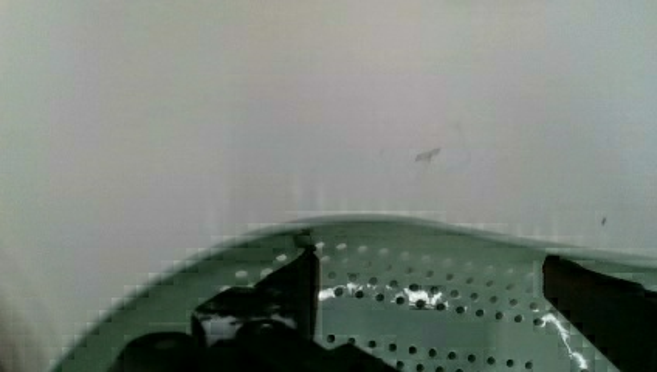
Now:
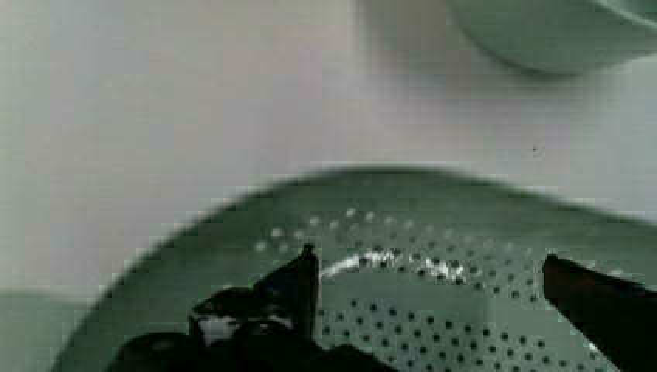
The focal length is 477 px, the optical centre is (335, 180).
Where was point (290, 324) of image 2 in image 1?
on the gripper
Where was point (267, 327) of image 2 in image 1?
on the gripper
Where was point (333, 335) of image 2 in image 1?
out of view
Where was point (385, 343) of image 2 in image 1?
out of view
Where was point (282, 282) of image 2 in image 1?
on the gripper
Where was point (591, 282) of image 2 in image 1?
on the gripper
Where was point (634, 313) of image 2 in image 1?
on the gripper
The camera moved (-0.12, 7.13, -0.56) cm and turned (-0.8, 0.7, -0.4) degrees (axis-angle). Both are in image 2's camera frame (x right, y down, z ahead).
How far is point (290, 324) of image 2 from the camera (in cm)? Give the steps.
In image 1: it moves with the camera, so can't triangulate
Estimated depth: about 10.9 cm
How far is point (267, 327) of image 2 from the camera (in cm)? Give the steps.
In image 1: it moves with the camera, so can't triangulate
Estimated depth: about 10.2 cm
